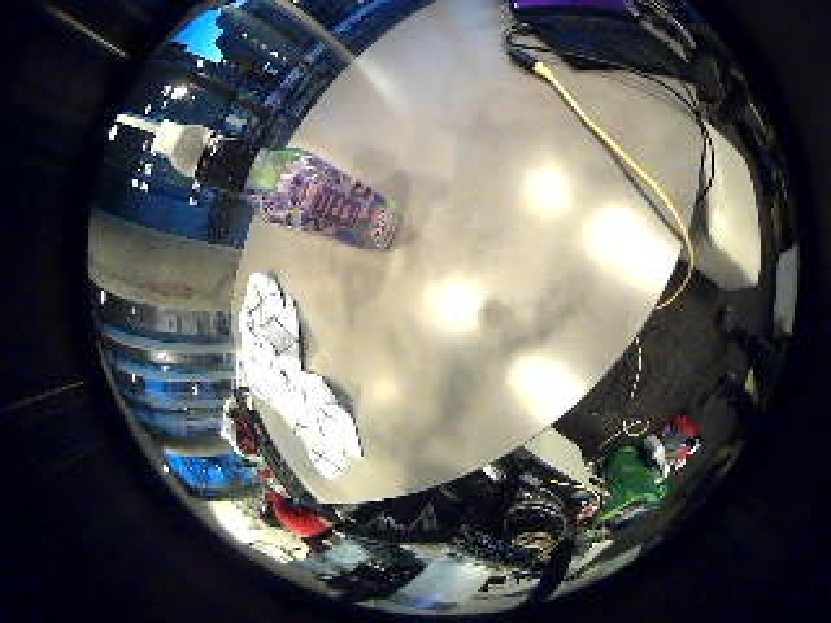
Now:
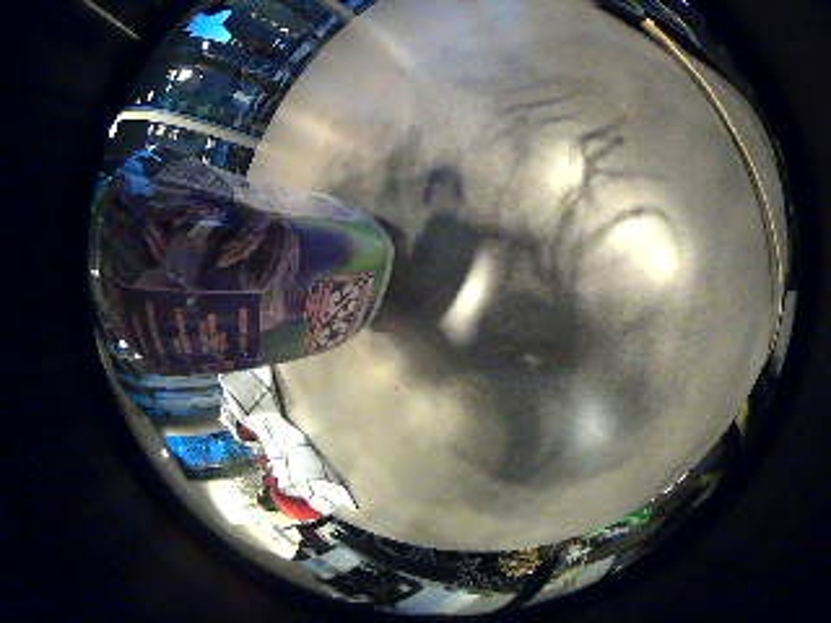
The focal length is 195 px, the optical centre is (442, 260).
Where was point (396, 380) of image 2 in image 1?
[398, 272]
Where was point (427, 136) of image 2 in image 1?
[410, 164]
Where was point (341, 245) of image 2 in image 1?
[382, 199]
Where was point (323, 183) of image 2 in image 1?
hidden
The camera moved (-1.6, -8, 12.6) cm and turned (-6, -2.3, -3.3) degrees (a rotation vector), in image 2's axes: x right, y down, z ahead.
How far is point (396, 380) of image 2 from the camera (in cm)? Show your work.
Same point in image 1: (398, 272)
Lens distortion: too large to triangulate
Depth ≈ 9.9 cm
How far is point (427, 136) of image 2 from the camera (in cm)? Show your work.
Same point in image 1: (410, 164)
Lens distortion: too large to triangulate
Depth ≈ 10.5 cm
